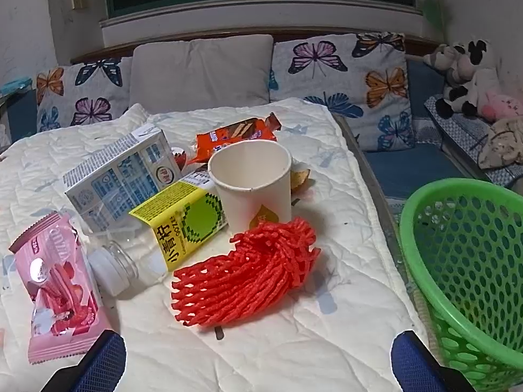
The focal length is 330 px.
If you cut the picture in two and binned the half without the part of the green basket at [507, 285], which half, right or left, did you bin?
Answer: Left
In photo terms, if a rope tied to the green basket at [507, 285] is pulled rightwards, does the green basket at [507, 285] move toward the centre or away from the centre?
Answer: Away from the centre
